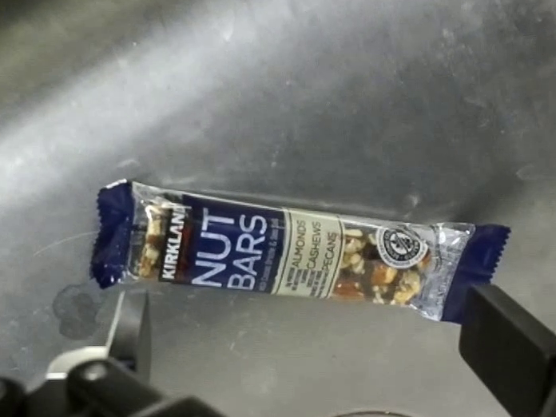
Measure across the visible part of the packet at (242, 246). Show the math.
Real size ≈ 16.1 cm
Edges: (99, 232), (494, 272)
Apparent size = sqrt((494 - 99)^2 + (272 - 232)^2) = 397 px
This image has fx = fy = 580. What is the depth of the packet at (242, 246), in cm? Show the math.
Depth = focal length * real size / apparent size = 580 * 16.1 / 397 = 23.5 cm
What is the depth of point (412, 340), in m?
0.261
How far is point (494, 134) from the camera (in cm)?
23.4
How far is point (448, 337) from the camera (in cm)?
26.1
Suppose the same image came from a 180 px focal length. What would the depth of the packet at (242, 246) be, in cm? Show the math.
Depth = focal length * real size / apparent size = 180 * 16.1 / 397 = 7.3 cm
